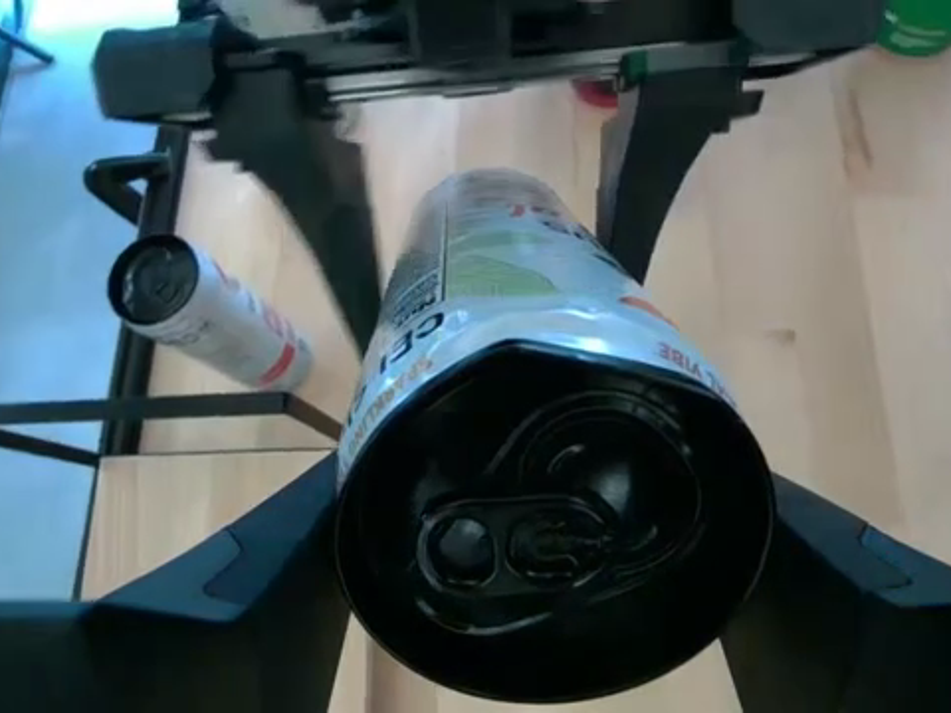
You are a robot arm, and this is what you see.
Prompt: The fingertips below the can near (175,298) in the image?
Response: yes

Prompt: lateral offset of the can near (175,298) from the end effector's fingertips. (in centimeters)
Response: left: 15.6

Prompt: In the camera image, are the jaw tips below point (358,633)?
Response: no

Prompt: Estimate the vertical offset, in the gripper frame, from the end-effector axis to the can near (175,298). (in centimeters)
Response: down: 2.8

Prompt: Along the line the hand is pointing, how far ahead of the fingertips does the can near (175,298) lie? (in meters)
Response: 0.235

